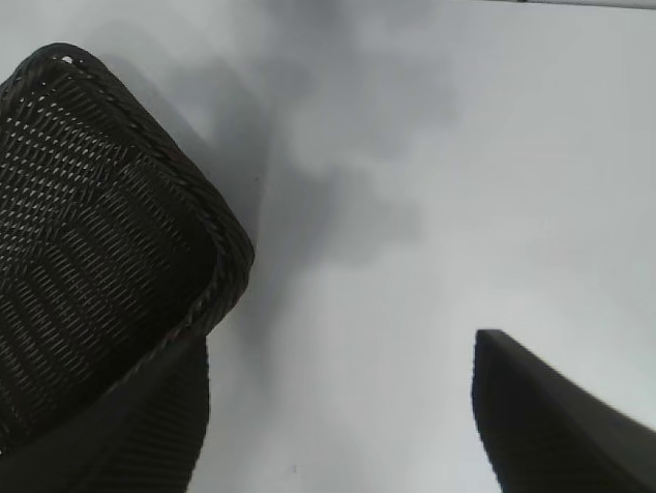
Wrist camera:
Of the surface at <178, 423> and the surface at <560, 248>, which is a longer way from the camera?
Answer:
The surface at <560, 248>.
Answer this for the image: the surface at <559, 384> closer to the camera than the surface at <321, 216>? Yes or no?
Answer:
Yes.
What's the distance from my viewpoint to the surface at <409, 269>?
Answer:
Around 12.7 inches.
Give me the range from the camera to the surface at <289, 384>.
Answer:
Around 13.0 inches.
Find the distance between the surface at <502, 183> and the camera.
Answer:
Around 12.5 inches.
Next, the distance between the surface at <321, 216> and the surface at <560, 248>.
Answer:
Around 5.6 inches.
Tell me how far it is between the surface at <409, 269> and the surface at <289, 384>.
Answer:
Around 4.0 inches.
